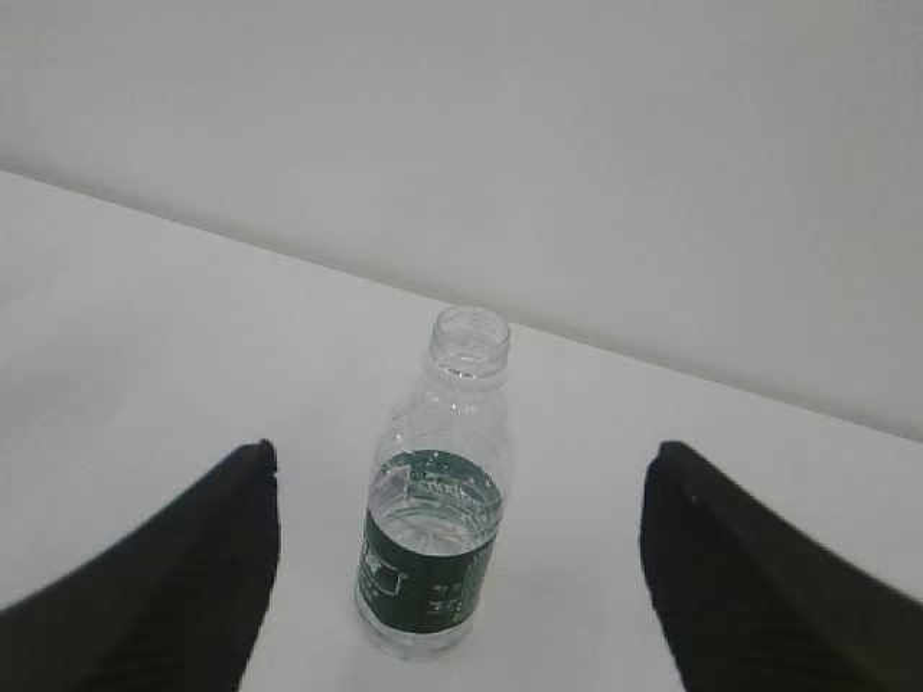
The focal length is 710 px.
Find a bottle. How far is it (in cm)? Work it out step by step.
Location: (440, 462)
Edge pixels: (373, 464), (503, 500)
Apparent span = sqrt((503 - 373)^2 + (500 - 464)^2) = 135 px
Real span ≈ 5.6 cm
Depth = focal length * real span / apparent span = 710 * 5.6 / 135 = 29.5 cm
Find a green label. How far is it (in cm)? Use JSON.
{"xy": [424, 594], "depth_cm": 29.8}
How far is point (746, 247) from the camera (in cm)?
51.7
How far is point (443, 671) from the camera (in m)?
0.329
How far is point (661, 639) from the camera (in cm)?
36.1
